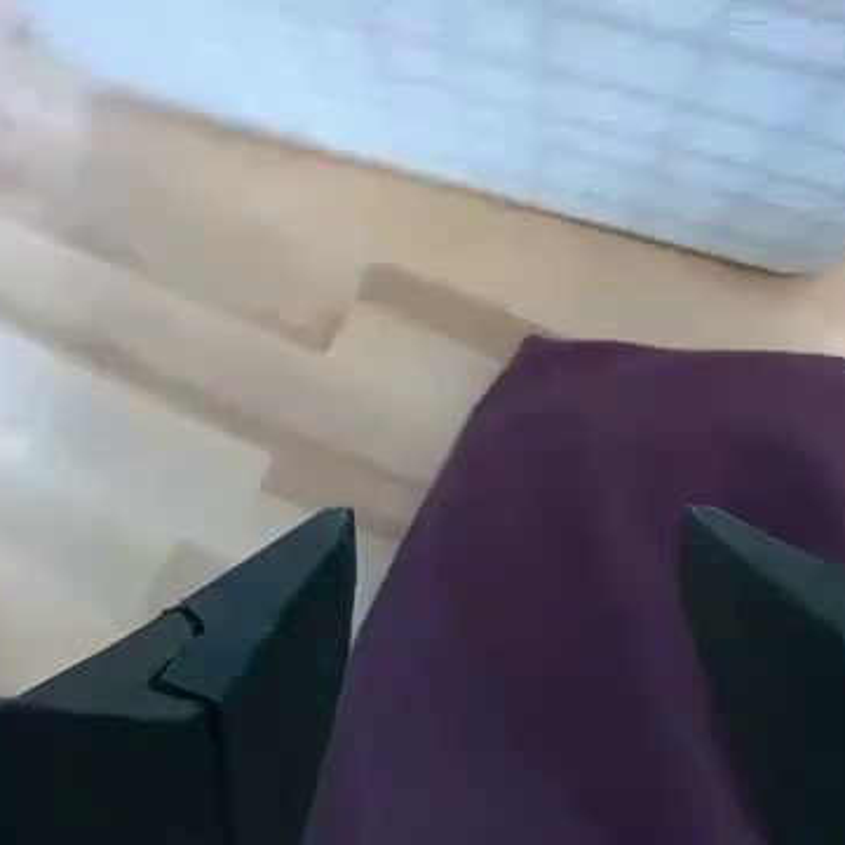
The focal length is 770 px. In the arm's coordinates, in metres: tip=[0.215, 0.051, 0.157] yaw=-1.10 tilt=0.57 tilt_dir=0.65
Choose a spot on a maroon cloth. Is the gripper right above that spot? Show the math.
Maroon cloth: pixel (557, 564)
Where the gripper would land: (549, 568)
Gap right in the picture ≈ 0.001 m
Gap up in the picture ≈ 0.000 m
Picture right, in the arm's axes = (cos(yaw), sin(yaw)) = (cos(-1.10), sin(-1.10)) = (0.454, -0.891)
Picture up, in the arm's axes = (-sin(yaw), cos(yaw)) = (0.891, 0.454)
Move = gap right × picture right + gap up × picture up = 0.001 × (0.454, -0.891) + 0.000 × (0.891, 0.454) = (0.000, -0.001) m
Target = tip + move = (0.215, 0.051) + (0.000, -0.001) = (0.215, 0.050) m
Length of the move = √(0.000² + (-0.001)²) = 0.001 m
Lined up (within 0.02 m)? 0.001 < 0.02, so yes
